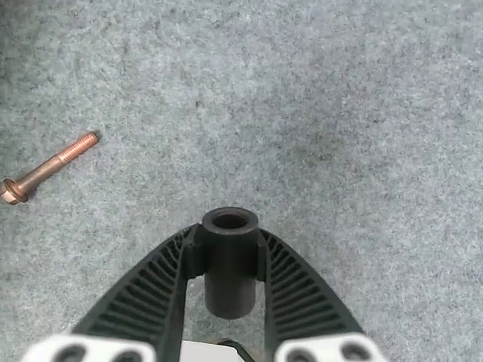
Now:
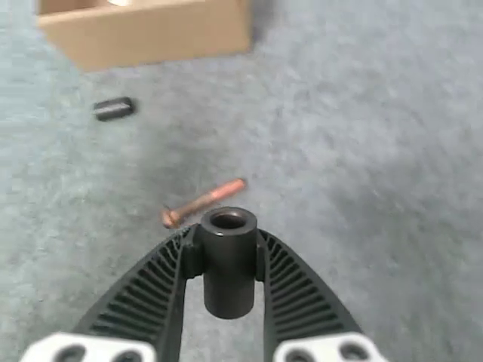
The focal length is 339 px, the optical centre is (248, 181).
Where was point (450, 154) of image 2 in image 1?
[304, 83]
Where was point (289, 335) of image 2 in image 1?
on the gripper
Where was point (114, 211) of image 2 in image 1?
out of view
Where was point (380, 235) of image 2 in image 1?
[244, 173]
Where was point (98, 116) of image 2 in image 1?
out of view
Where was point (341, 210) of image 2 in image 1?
[205, 154]
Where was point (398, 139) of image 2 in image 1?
[255, 71]
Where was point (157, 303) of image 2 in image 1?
on the gripper
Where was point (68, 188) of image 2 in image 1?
out of view
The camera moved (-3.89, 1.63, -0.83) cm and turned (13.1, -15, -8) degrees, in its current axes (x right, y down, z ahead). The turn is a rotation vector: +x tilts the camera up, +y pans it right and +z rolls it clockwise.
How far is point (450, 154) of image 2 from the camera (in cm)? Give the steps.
Match in image 1: (304, 83)
Lens distortion: small
Without the rotation = (304, 83) rotated by (-13.1, 15, 8) degrees = (406, 174)
Parallax in x = 406 - 450 = -44 px
Pixels from centre = 406 - 248 = 158 px
Depth = (focal length * move right - pixels from centre * move ahead) / parallax = (339 * (-3.89) - 158 * (-0.83)) / (-44) = (-1318.71 - (-131.14)) / (-44) = -1187.57 / (-44) = 27.0 cm
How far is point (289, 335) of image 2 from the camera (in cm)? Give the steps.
Match in image 1: it moves with the camera, so can't triangulate
Depth by eye: about 8.1 cm
